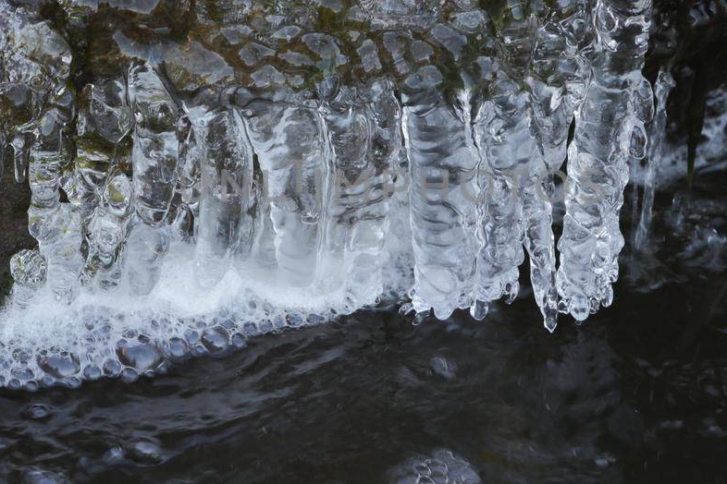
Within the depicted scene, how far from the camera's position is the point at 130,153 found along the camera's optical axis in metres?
2.71

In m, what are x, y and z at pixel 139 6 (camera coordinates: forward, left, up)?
(2.60, 0.45, 0.47)

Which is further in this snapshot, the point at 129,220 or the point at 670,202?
the point at 670,202

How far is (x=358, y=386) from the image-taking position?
115 inches

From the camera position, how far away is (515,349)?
3.02m

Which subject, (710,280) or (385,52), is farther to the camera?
(710,280)

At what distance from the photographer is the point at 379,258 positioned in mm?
2948

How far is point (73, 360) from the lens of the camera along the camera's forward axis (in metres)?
2.95

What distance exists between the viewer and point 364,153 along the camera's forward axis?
2.74 meters

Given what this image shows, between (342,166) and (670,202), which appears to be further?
(670,202)

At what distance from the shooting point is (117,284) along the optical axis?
289 cm

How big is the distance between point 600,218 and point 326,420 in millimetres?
738

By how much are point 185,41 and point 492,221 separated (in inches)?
29.9

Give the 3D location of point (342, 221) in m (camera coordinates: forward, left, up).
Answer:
(2.81, 0.04, 0.05)

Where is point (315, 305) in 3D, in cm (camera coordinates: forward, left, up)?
(307, 11, -15)

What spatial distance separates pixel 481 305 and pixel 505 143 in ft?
1.62

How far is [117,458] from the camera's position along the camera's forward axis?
275 cm

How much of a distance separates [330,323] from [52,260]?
26.1 inches

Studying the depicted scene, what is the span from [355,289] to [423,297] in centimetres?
19

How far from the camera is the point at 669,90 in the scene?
3155 millimetres

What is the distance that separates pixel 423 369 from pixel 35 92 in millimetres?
1043
